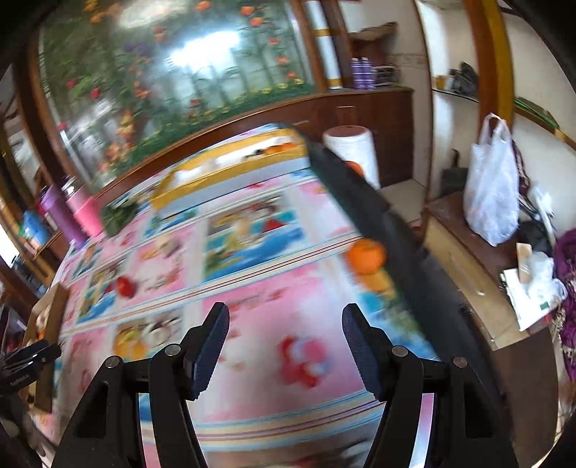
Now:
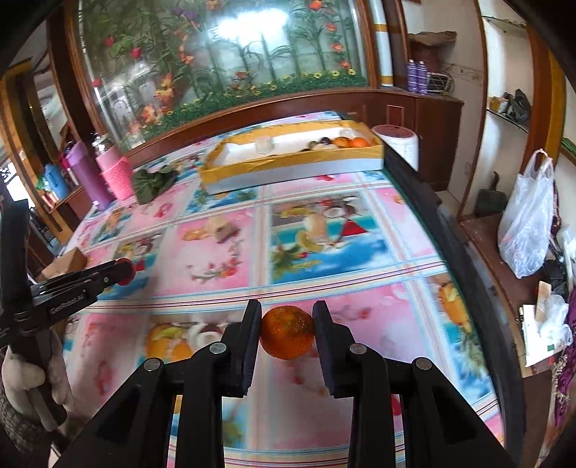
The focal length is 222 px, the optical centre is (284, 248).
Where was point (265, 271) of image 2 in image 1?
[199, 273]
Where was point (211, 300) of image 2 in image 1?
[159, 303]
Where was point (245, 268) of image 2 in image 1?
[184, 273]
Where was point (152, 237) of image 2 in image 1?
[118, 262]
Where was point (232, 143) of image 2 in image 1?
[181, 170]
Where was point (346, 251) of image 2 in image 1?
[265, 244]
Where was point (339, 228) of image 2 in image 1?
[261, 226]
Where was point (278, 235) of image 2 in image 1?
[211, 242]
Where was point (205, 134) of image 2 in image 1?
[167, 164]
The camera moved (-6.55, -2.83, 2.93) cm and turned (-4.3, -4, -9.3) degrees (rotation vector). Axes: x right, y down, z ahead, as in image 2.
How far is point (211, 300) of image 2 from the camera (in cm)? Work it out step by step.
In image 1: (159, 303)
Lens distortion: too large to triangulate
Depth by eye ~ 21.3 cm
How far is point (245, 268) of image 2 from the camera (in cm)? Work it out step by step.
In image 1: (184, 273)
Lens distortion: too large to triangulate
Depth by eye ~ 23.4 cm
